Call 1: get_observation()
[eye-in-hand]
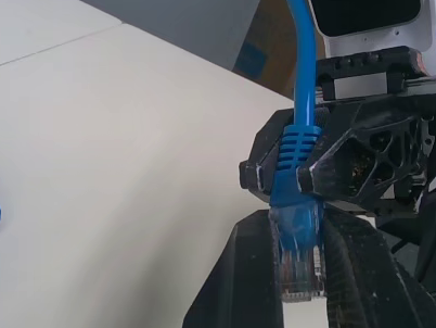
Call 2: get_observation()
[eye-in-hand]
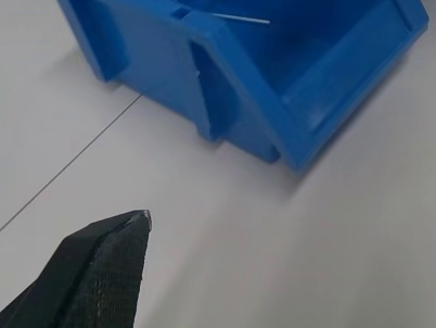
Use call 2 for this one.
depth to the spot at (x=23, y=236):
21.4 cm
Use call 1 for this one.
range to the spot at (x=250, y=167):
11.8 cm
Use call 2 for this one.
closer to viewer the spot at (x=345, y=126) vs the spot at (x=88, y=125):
The spot at (x=345, y=126)
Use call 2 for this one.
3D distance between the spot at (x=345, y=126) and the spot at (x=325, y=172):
3.0 cm
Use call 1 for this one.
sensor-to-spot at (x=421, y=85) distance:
13.1 cm
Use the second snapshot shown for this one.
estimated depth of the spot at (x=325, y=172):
19.8 cm
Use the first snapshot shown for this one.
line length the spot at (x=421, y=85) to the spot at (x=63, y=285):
20.6 cm
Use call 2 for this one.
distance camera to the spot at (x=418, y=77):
22.3 cm
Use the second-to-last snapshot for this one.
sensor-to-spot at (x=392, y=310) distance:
6.0 cm
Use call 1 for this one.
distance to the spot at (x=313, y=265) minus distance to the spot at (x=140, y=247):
-19.8 cm
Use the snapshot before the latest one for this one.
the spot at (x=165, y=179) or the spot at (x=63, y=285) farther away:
The spot at (x=165, y=179)
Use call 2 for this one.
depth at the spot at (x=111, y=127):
25.1 cm
